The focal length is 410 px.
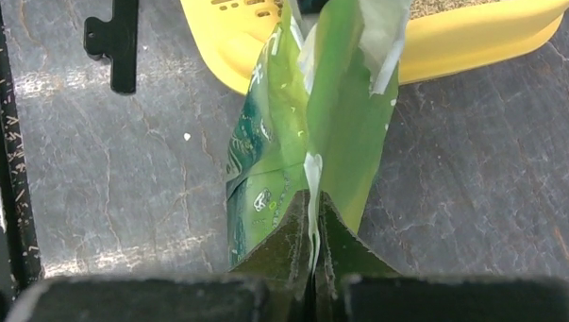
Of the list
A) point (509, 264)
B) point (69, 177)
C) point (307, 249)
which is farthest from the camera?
point (509, 264)

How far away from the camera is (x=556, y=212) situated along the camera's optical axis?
444mm

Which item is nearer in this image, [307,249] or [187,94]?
[307,249]

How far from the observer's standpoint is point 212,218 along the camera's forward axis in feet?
1.357

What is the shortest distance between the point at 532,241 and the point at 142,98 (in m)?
0.450

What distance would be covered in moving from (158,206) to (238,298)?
39.6cm

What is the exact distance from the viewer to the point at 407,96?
435 mm

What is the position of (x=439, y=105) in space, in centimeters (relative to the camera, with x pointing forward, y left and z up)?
(43.8, -17.2, 6.2)

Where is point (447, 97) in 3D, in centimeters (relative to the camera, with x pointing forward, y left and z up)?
(44.0, -18.3, 7.1)

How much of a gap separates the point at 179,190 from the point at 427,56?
26.5 centimetres

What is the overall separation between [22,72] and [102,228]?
0.168 m

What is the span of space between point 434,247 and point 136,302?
44.1 cm

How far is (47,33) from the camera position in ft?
1.344

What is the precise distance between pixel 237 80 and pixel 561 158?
385mm

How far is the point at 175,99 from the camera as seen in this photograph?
416 mm

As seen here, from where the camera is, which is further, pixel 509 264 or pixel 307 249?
pixel 509 264

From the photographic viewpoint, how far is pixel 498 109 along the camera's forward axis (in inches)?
17.49

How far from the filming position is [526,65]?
44.9cm

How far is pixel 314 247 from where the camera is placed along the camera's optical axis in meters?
0.095

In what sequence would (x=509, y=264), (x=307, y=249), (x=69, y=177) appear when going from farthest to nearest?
1. (x=509, y=264)
2. (x=69, y=177)
3. (x=307, y=249)

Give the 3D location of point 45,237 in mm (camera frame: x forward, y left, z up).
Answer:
(401, 223, -72)

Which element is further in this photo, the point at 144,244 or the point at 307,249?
the point at 144,244

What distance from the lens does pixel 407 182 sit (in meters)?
0.431
